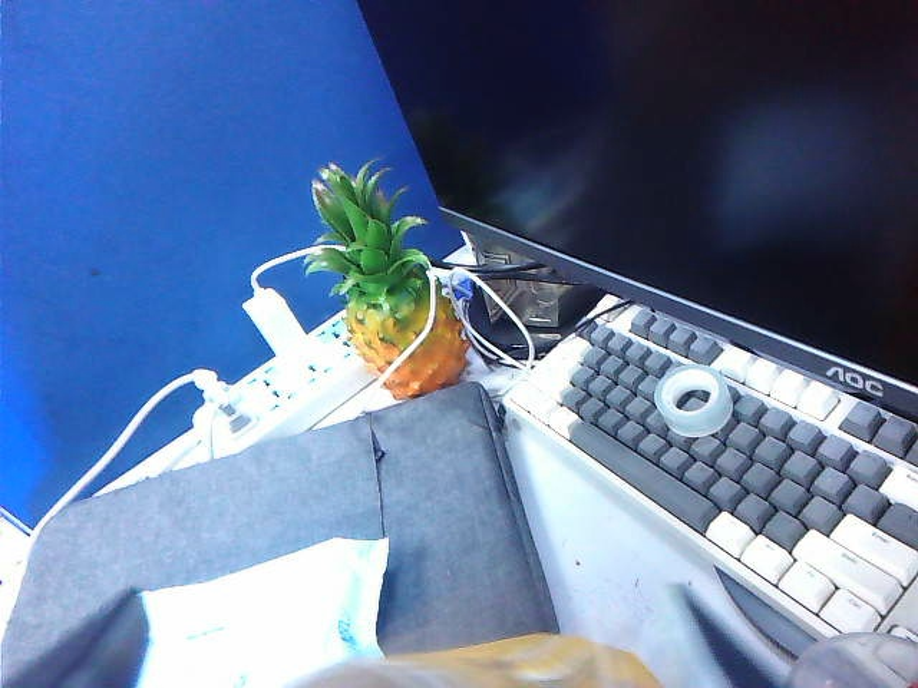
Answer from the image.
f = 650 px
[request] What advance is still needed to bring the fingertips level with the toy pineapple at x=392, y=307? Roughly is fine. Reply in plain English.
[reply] 41 centimeters in the pointing direction.
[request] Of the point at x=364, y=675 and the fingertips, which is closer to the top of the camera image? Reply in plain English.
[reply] The fingertips are nearer the top of the camera image than the point at x=364, y=675.
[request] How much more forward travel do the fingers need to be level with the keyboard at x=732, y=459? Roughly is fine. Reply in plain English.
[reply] About 25 centimeters along the axis.
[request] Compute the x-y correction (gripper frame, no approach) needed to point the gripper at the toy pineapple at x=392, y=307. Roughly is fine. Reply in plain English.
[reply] The in-plane displacement from the gripper axis to the toy pineapple at x=392, y=307 amounts to 6 centimeters to the left and 17 centimeters down.
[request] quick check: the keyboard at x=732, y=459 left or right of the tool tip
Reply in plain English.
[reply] My answer: right.
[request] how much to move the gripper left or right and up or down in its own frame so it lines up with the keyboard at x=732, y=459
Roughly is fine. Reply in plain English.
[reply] In the gripper frame, pointing the fingers straight at the keyboard at x=732, y=459 calls for a shift of 17 centimeters to the right and 20 centimeters down.
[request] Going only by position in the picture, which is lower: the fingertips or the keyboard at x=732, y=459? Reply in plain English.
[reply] The fingertips are lower in the picture.
